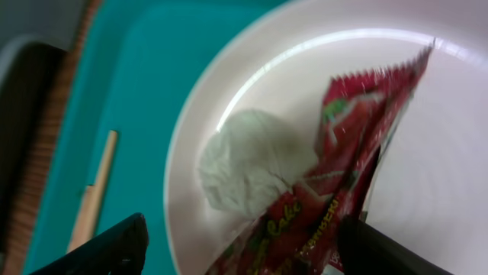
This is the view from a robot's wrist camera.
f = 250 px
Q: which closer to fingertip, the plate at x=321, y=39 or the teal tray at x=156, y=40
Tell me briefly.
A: The nearer one: the plate.
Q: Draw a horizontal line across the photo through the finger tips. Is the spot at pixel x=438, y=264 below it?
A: Yes.
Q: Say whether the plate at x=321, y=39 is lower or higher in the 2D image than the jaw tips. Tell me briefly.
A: In the 2D image, the plate at x=321, y=39 appears higher than the jaw tips.
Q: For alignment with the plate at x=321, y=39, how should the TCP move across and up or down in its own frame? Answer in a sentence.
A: To line the gripper up with the plate at x=321, y=39 in its own frame, it should move 3.8 cm right and 6.4 cm up.
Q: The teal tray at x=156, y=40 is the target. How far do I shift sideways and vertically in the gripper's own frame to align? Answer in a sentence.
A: Move the gripper 5.7 cm left and 6.1 cm up.
